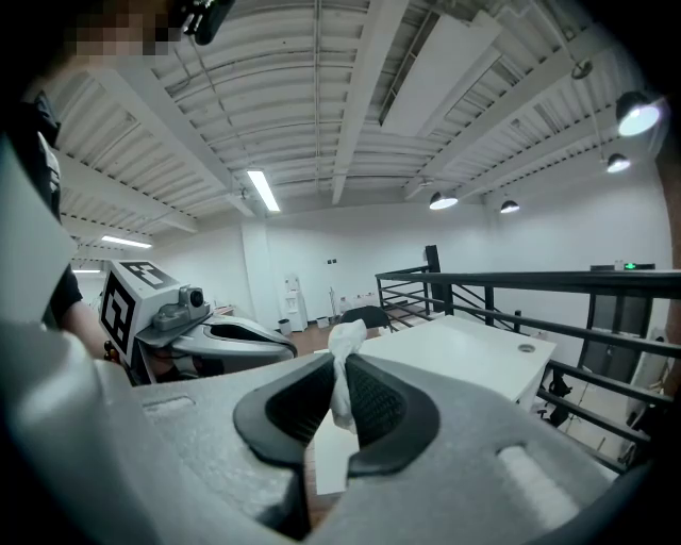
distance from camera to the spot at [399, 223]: 150 in
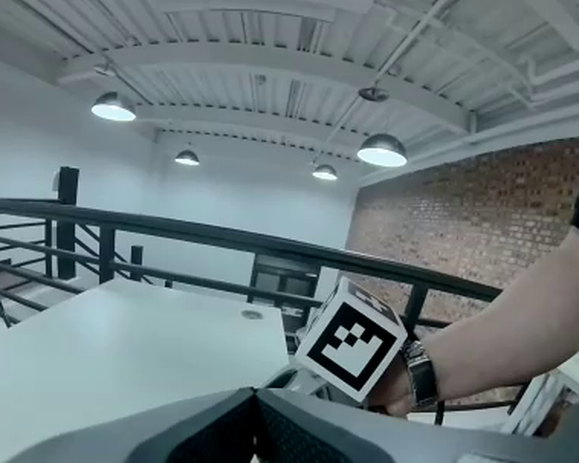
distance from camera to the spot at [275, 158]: 237 in
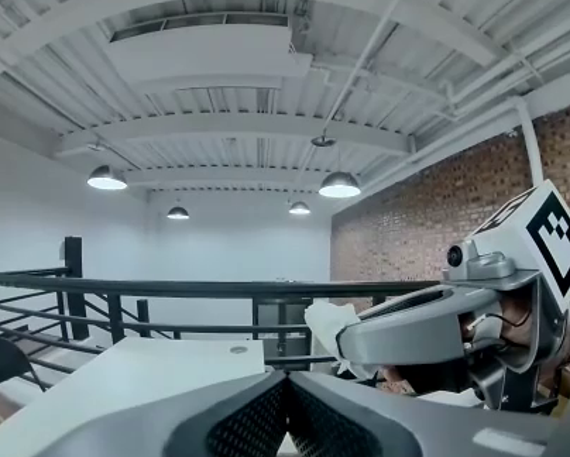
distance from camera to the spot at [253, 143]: 149 in
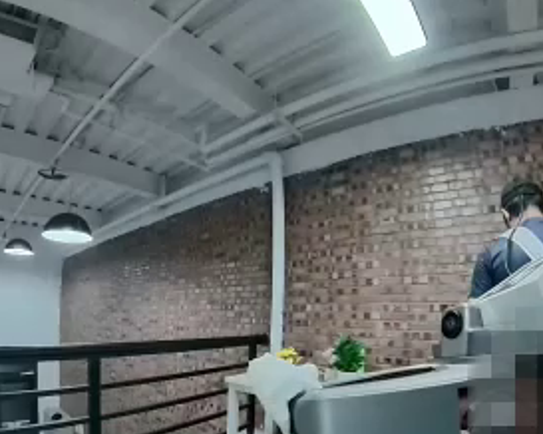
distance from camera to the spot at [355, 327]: 89 in
